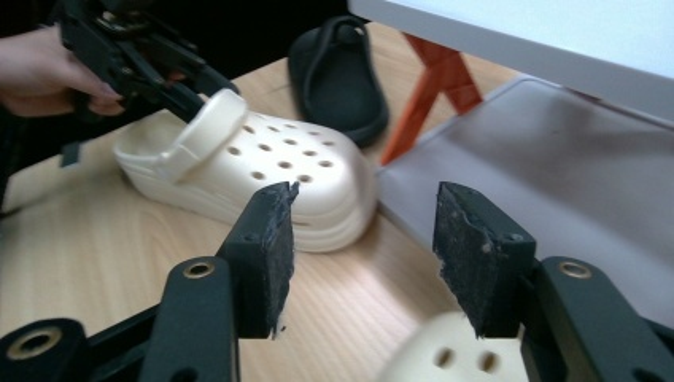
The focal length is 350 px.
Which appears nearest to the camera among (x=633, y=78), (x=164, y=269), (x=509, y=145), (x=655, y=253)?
(x=633, y=78)

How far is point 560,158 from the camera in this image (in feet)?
0.998

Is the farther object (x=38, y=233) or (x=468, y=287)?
(x=38, y=233)

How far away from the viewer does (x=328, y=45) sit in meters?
0.431

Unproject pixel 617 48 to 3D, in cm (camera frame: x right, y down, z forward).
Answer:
(10.0, -5.0, 12.2)

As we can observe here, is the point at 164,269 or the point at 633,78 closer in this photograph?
the point at 633,78

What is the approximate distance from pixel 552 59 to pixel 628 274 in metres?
0.181

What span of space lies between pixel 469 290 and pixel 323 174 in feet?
0.564

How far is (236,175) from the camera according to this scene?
25.7 centimetres

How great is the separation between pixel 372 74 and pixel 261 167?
20.4 cm

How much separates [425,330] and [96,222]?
1.039 ft

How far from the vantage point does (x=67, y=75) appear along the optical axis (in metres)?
0.279

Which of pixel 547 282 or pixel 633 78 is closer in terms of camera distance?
pixel 547 282

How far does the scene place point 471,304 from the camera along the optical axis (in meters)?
0.083

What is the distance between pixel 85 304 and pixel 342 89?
12.42 inches

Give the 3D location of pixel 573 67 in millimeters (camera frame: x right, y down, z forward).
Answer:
(88, -46, 127)

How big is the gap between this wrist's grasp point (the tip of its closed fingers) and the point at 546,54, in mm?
94

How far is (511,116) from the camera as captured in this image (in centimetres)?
35.0

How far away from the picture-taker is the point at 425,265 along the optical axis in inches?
10.21

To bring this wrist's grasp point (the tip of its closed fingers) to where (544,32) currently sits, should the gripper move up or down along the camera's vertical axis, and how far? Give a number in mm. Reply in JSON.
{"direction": "up", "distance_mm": 69}

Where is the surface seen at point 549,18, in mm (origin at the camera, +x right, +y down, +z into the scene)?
(88, -71, 142)

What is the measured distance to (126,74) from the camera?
0.827ft

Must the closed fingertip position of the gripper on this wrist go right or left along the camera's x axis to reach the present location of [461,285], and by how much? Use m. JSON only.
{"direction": "right", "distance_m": 0.023}

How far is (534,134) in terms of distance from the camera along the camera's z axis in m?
0.329

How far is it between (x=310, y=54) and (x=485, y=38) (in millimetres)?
312

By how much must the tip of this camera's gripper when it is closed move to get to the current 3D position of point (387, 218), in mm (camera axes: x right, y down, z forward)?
(34, 17, 180)

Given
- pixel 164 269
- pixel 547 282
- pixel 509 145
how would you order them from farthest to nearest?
pixel 509 145, pixel 164 269, pixel 547 282
